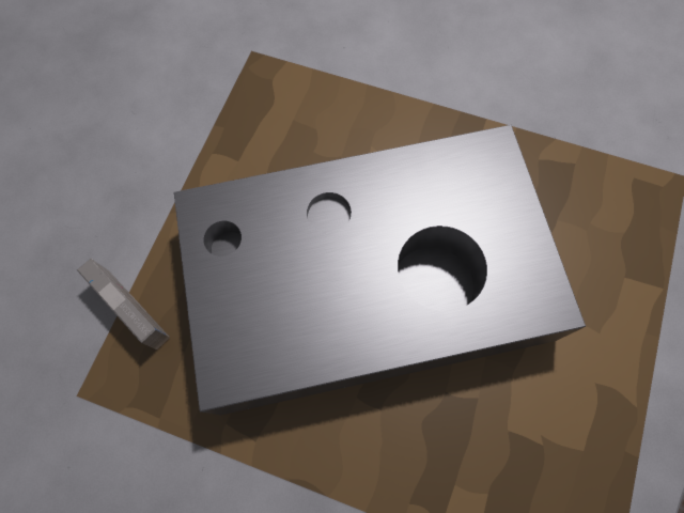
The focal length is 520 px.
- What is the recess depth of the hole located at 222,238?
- 17 millimeters
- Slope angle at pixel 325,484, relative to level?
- 0°
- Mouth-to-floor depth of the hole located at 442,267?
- 36 millimeters
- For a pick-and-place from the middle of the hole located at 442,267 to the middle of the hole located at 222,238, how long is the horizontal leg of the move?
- 122 millimeters
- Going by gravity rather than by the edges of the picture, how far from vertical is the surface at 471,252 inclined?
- 0°
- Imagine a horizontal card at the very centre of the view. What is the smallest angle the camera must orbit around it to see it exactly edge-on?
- 71°
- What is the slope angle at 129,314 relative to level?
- 1°
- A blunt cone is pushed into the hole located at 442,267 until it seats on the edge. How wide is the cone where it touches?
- 49 millimeters
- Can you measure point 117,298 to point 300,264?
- 109 millimeters
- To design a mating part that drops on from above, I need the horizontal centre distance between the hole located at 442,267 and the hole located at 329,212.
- 70 millimeters
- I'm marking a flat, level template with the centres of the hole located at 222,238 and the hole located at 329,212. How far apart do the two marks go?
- 61 millimeters
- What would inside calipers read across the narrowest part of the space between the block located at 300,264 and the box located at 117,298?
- 24 millimeters
